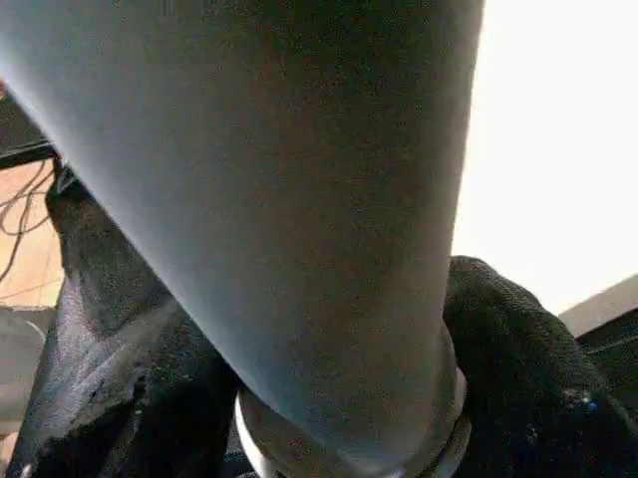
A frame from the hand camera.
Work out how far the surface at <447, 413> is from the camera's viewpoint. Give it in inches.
3.2
